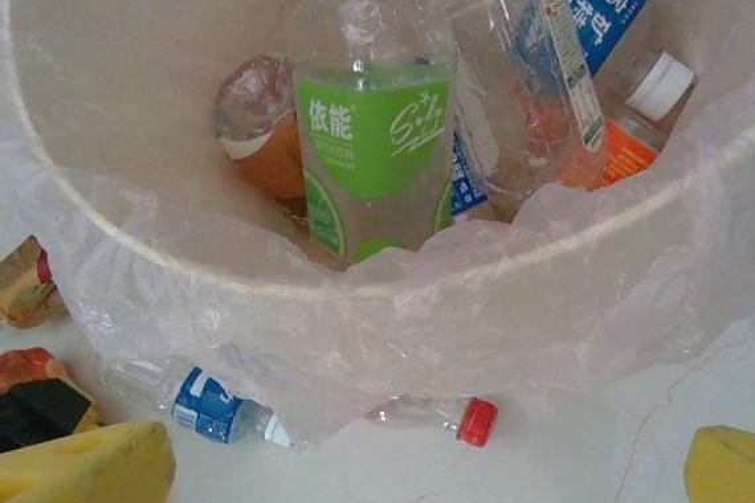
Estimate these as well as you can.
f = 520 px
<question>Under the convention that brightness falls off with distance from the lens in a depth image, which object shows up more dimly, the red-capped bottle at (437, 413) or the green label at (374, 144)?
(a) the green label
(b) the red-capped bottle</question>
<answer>b</answer>
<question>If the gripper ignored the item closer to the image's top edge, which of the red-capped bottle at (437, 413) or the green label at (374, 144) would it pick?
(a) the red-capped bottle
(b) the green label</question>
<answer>a</answer>
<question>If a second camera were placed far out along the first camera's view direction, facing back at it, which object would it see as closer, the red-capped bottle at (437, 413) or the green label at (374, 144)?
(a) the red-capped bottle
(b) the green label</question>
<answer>a</answer>
